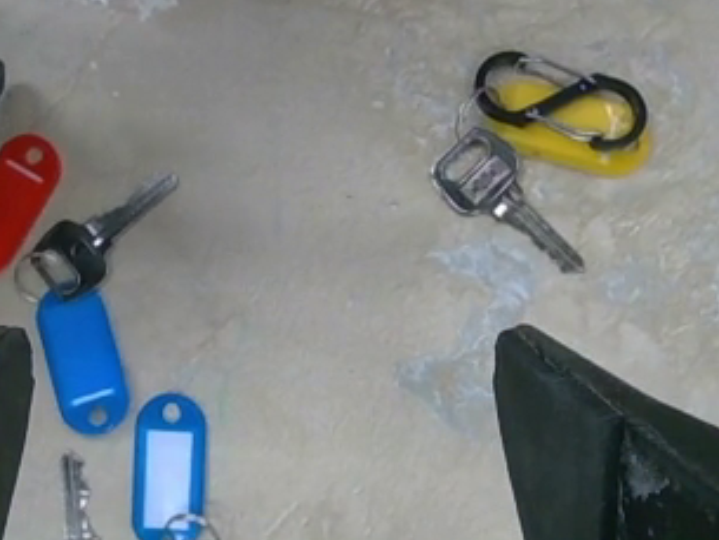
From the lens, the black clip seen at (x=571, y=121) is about 283 millimetres away.
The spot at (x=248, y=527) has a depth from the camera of 285 millimetres.
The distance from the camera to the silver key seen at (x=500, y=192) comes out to 285 millimetres.
